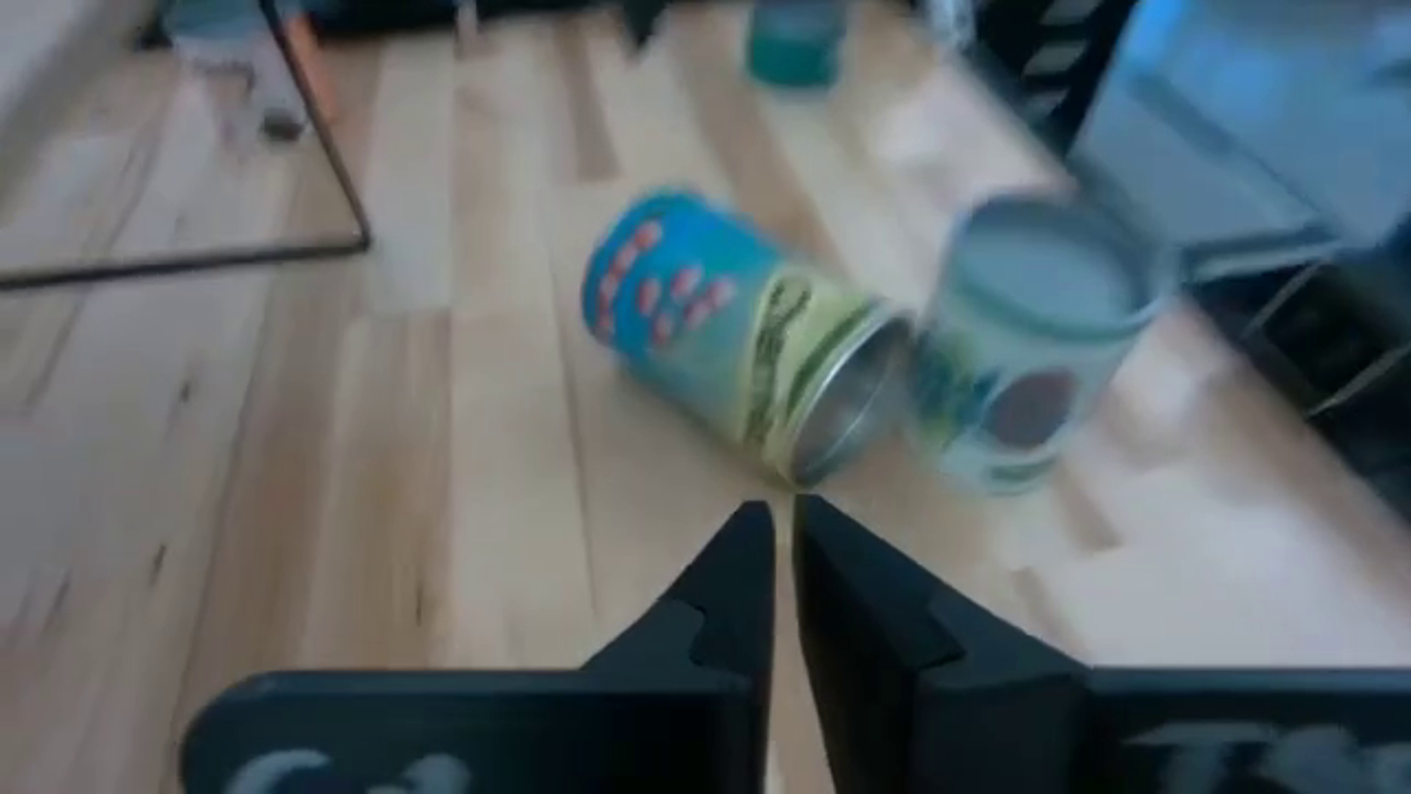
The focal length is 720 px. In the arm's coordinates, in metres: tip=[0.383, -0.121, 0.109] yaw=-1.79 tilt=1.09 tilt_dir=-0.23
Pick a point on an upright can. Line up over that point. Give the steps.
Upright can: pixel (1021, 334)
Spot straight below the gripper: (744, 759)
Offset right in the picture: about 0.078 m
Offset up in the picture: about 0.091 m
Picture right, in the arm's axes = (cos(yaw), sin(yaw)) = (cos(-1.79), sin(-1.79)) = (-0.217, -0.976)
Picture up, in the arm's axes = (-sin(yaw), cos(yaw)) = (0.976, -0.217)
Move = offset right * picture right + offset up * picture up = 0.078 * (-0.217, -0.976) + 0.091 * (0.976, -0.217) = (0.072, -0.096) m
Goal = tip + move = (0.383, -0.121) + (0.072, -0.096) = (0.455, -0.217) m
Length of the move = sqrt(0.072^2 + (-0.096)^2) = 0.120 m
Lined up before the move (within 0.02 m)? 0.120 >= 0.02, so no
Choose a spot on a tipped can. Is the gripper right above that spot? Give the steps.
Tipped can: pixel (739, 334)
Spot straight below the gripper: (744, 759)
Offset right in the picture: about -0.001 m
Offset up in the picture: about 0.104 m
Picture right, in the arm's axes = (cos(yaw), sin(yaw)) = (cos(-1.79), sin(-1.79)) = (-0.217, -0.976)
Picture up, in the arm's axes = (-sin(yaw), cos(yaw)) = (0.976, -0.217)
Move = offset right * picture right + offset up * picture up = -0.001 * (-0.217, -0.976) + 0.104 * (0.976, -0.217) = (0.102, -0.022) m
Goal = tip + move = (0.383, -0.121) + (0.102, -0.022) = (0.485, -0.143) m
Length of the move = sqrt(0.102^2 + (-0.022)^2) = 0.104 m
Lined up (within 0.02 m)? 0.104 >= 0.02, so no
